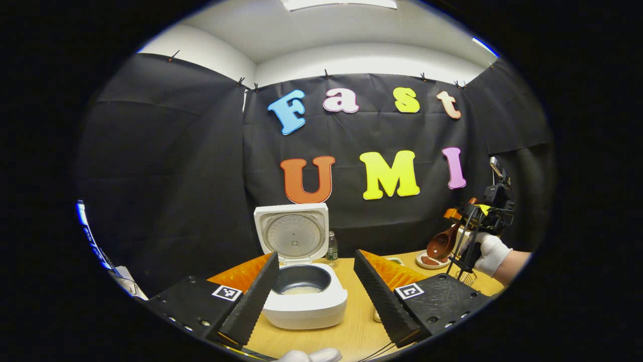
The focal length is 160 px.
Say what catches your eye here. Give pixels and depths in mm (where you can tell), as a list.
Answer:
- light wooden table [351,322]
- small clear bottle [331,247]
- white rice cooker [305,301]: 262 mm

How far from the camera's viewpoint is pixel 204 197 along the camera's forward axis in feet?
2.112

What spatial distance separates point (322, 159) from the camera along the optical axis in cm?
86.5

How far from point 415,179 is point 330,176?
0.476 meters

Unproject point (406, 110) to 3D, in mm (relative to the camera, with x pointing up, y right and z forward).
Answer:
(495, 521, 783)

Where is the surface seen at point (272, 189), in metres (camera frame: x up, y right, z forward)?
(-0.050, -0.277, 0.894)

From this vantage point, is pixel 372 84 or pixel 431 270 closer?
pixel 431 270

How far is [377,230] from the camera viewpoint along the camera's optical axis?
0.777 metres

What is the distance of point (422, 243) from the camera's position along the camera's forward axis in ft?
2.410

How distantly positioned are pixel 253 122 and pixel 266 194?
543 millimetres

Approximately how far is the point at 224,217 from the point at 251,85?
1116mm

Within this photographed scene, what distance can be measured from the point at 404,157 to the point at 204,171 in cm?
106.4

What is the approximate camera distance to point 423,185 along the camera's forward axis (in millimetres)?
754

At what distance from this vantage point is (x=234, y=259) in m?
0.713

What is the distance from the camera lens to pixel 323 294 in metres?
0.290

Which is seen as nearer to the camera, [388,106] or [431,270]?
[431,270]

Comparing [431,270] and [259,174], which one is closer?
[431,270]

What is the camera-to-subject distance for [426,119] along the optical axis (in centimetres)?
74.9
